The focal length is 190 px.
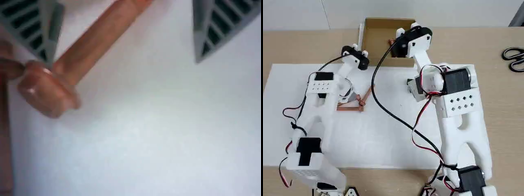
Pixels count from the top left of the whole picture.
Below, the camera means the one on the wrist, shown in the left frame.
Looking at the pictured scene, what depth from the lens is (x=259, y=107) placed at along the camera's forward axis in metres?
0.136

